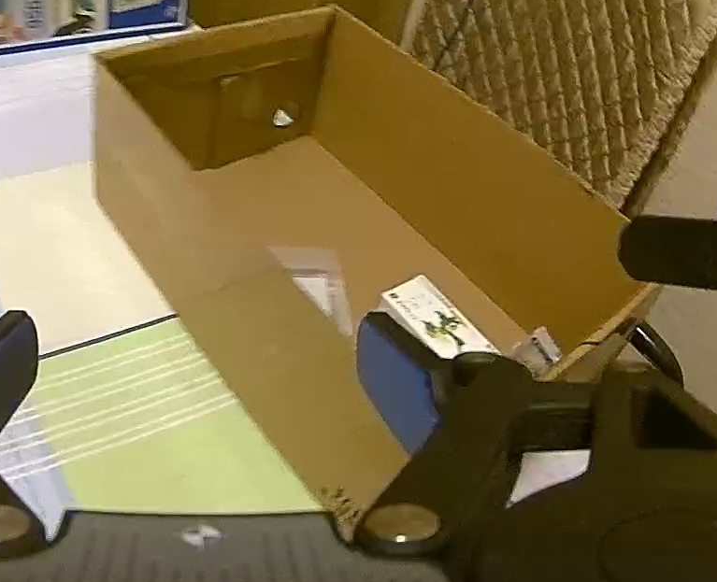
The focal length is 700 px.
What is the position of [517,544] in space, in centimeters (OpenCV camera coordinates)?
(1.6, 2.5, 6.4)

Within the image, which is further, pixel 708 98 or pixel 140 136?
pixel 708 98

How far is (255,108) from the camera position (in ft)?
1.76

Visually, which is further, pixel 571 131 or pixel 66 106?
pixel 571 131

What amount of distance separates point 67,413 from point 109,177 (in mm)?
169

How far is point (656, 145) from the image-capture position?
0.76 metres

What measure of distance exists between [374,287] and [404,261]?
0.04 metres

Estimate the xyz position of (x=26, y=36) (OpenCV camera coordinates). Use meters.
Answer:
(-0.321, -0.244, 0.594)

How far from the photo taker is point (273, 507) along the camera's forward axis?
0.38m

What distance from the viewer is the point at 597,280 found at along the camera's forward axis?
442mm

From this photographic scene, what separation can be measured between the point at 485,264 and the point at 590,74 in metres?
0.42

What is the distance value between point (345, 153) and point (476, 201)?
140 millimetres

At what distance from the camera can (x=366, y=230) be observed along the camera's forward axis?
547mm

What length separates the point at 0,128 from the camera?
52.2 centimetres

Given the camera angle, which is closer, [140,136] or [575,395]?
[575,395]

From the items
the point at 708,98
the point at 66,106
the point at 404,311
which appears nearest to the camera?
the point at 404,311

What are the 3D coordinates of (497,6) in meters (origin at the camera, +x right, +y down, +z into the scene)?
(0.199, -0.367, 0.870)

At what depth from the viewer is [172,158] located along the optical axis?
0.36 meters

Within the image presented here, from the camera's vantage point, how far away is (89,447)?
1.210ft

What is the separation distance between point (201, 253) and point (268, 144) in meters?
0.23

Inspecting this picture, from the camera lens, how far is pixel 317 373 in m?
0.33

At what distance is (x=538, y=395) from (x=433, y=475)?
2.7cm

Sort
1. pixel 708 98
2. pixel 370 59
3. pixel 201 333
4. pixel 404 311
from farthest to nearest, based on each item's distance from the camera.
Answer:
pixel 708 98 → pixel 370 59 → pixel 404 311 → pixel 201 333
